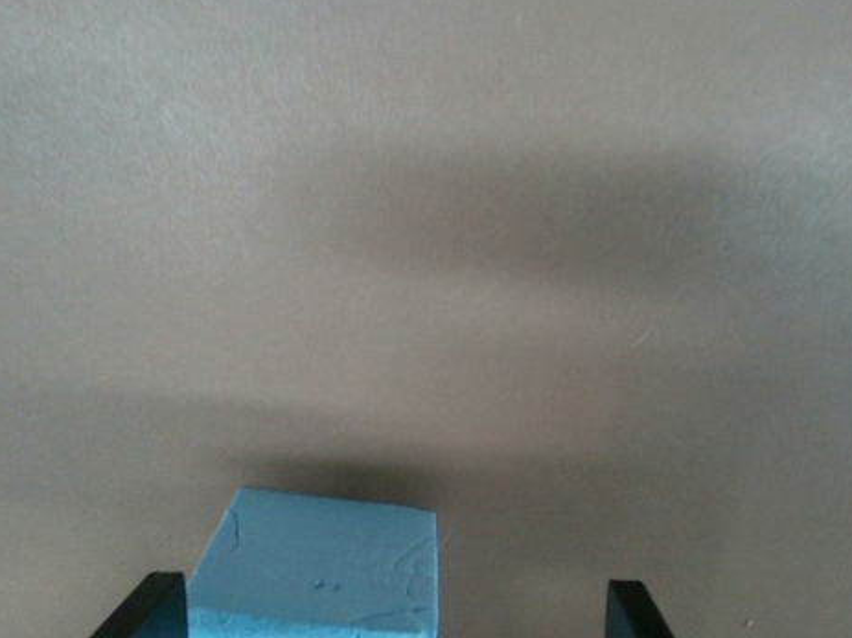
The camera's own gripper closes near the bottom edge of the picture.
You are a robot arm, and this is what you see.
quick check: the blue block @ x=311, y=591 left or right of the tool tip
From what I can see, left.
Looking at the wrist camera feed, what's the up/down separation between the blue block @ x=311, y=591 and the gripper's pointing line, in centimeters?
Jog 0.6 cm up.
